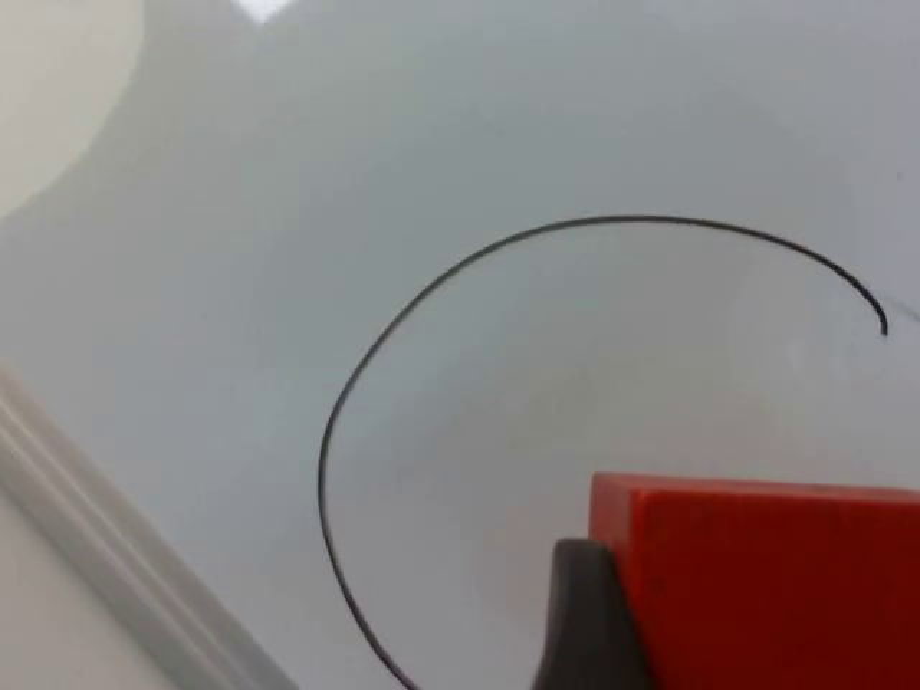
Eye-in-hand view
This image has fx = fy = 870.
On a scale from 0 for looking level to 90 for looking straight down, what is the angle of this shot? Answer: ~77°
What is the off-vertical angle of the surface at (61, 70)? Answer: ~90°
